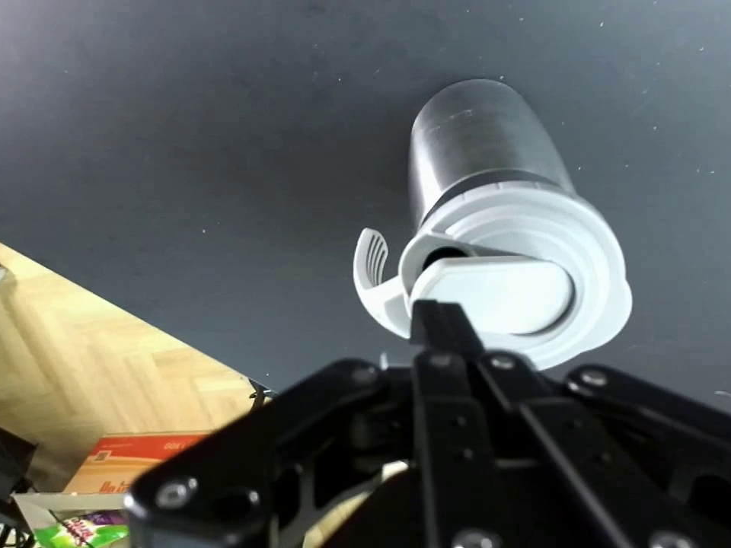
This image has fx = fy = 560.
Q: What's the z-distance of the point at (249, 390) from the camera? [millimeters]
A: 1566 millimeters
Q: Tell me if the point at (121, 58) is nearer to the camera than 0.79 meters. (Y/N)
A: Y
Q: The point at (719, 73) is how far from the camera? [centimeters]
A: 40.8 centimeters
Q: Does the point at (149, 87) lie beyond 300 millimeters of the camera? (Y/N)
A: Y
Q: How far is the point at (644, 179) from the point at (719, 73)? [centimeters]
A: 8.5 centimeters
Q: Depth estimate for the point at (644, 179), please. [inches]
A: 17.6 inches
